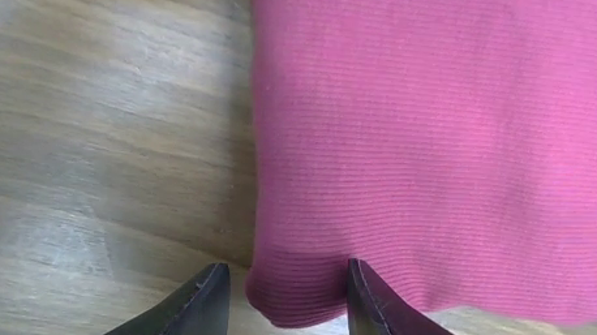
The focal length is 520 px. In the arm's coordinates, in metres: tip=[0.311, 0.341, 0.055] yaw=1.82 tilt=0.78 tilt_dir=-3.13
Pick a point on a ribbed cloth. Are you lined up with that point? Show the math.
Ribbed cloth: pixel (486, 67)
Where the gripper would land if lowered vertically: (284, 271)
Offset right in the image ~ 0.065 m
Offset up in the image ~ 0.061 m
Image right, in the arm's axes = (cos(yaw), sin(yaw)) = (cos(1.82), sin(1.82)) = (-0.247, 0.969)
Image up, in the arm's axes = (-sin(yaw), cos(yaw)) = (-0.969, -0.247)
Move = offset right * image right + offset up * image up = 0.065 * (-0.247, 0.969) + 0.061 * (-0.969, -0.247) = (-0.075, 0.048) m
Target = tip + move = (0.311, 0.341) + (-0.075, 0.048) = (0.236, 0.389) m
Length of the move = sqrt((-0.075)**2 + 0.048**2) = 0.089 m
Lined up (within 0.02 m)? 0.089 >= 0.02, so no
